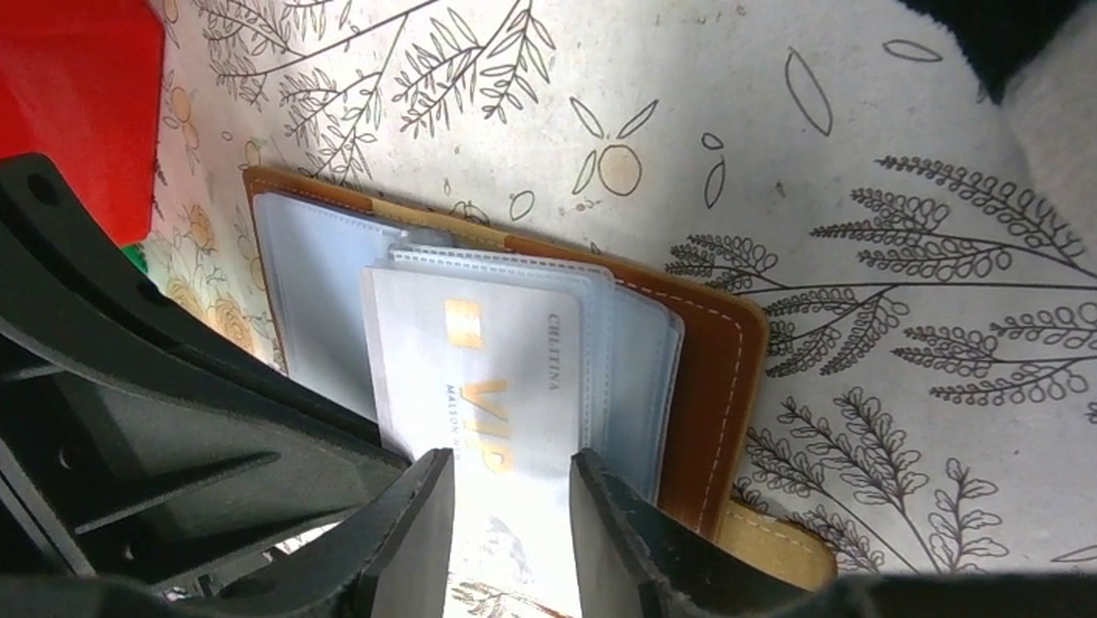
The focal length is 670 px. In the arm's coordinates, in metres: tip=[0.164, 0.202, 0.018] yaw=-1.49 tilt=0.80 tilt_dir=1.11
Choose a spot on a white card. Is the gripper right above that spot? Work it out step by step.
White card: at (503, 388)
Going straight down, the gripper lands at: (536, 446)
Error right in the picture ≈ -0.008 m
Error up in the picture ≈ 0.014 m
Picture right, in the arm's axes = (cos(yaw), sin(yaw)) = (cos(-1.49), sin(-1.49)) = (0.081, -0.997)
Picture up, in the arm's axes = (-sin(yaw), cos(yaw)) = (0.997, 0.081)
Move = error right × picture right + error up × picture up = -0.008 × (0.081, -0.997) + 0.014 × (0.997, 0.081) = (0.013, 0.009) m
Goal = tip + move = (0.164, 0.202) + (0.013, 0.009) = (0.177, 0.211) m
Length of the move = √(0.013² + 0.009²) = 0.016 m
Lined up (within 0.02 m)? 0.016 < 0.02, so yes
